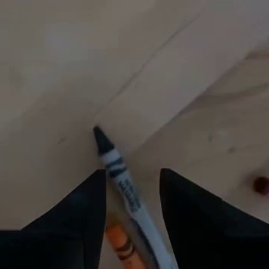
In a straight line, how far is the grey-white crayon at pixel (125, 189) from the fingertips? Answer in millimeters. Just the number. 6
